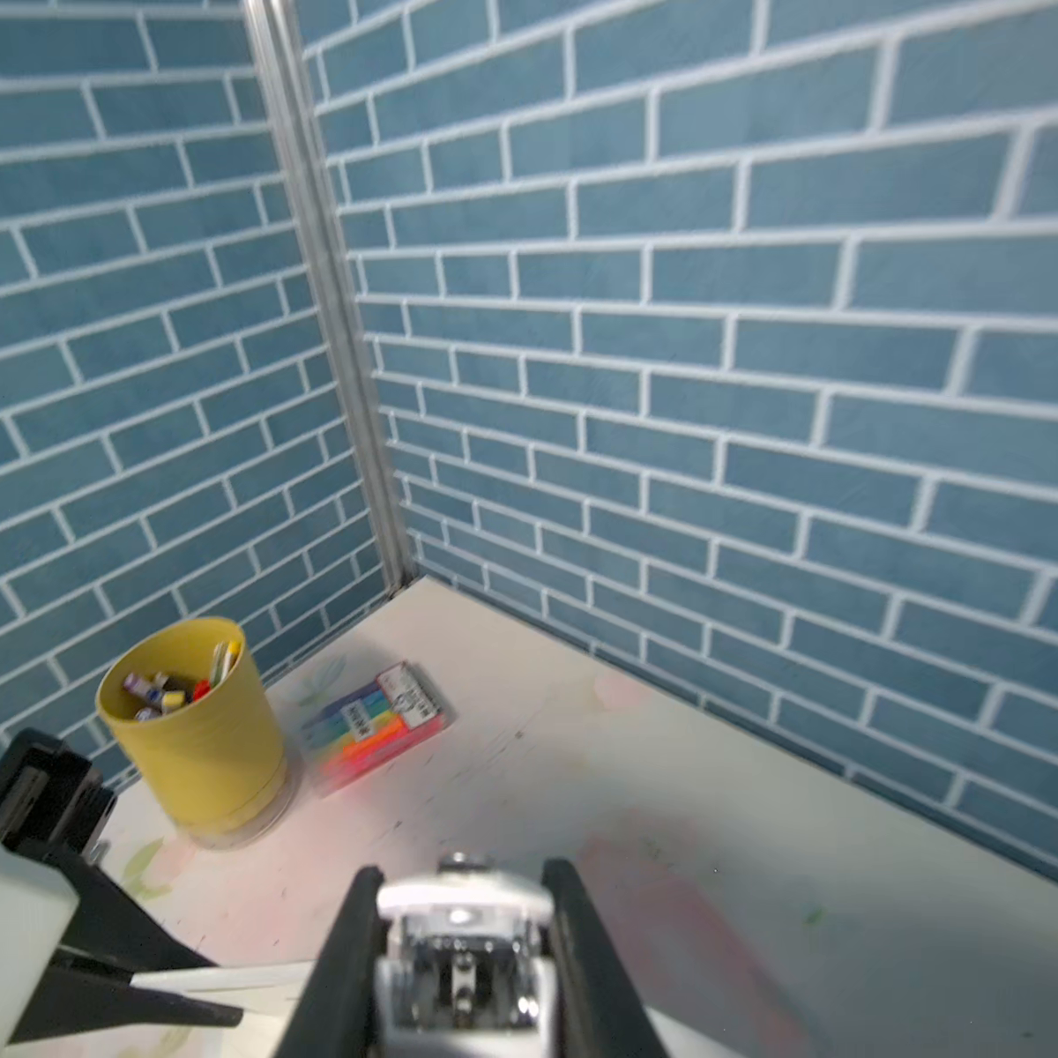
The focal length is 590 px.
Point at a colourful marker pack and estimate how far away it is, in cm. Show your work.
Position in the image: (385, 718)
Edges: (309, 763), (427, 692)
Apparent size = √((427 - 309)² + (763 - 692)²) = 138 px
True size ≈ 13.7 cm
Distance = focal length × true size / apparent size = 590 × 13.7 / 138 = 58.6 cm
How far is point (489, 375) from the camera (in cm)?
58.9
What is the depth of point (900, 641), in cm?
42.1
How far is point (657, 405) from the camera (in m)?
0.473
